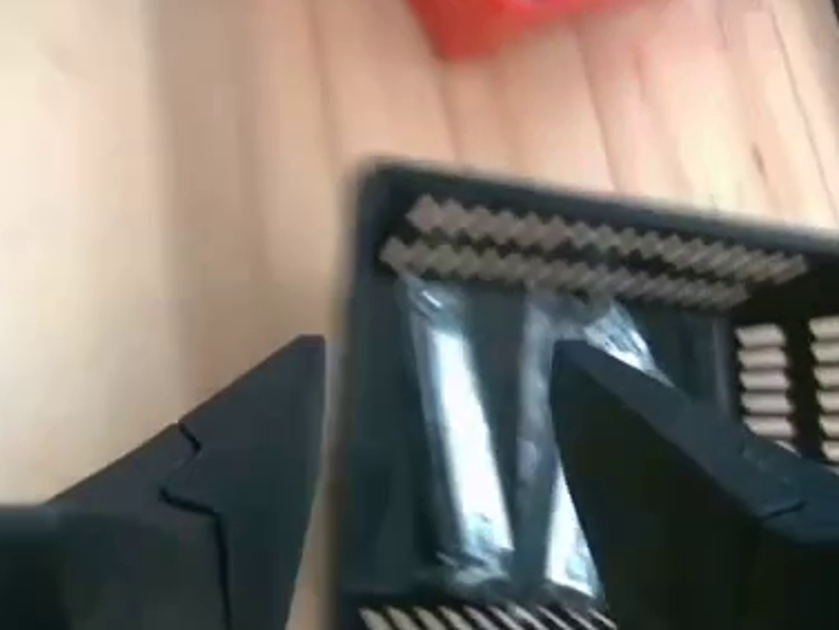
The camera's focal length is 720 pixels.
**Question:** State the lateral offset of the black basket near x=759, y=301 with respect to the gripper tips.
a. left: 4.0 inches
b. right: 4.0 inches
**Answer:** b

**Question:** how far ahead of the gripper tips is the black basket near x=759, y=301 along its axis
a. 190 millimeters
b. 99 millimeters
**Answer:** b

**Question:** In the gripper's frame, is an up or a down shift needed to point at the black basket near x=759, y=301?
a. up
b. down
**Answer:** b

